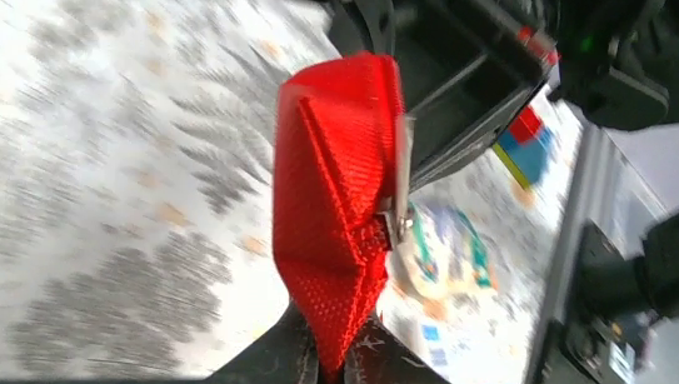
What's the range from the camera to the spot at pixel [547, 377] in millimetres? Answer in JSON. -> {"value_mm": 489}
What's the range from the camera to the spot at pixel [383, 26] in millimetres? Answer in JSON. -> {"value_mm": 234}
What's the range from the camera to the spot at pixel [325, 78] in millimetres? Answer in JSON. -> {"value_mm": 102}
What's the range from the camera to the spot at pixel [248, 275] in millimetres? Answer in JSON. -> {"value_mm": 355}
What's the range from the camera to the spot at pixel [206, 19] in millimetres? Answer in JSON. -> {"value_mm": 429}
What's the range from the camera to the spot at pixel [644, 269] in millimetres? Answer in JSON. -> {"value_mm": 527}
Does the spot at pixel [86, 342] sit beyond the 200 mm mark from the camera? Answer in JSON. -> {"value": true}
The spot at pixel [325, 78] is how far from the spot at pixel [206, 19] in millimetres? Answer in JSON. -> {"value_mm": 361}
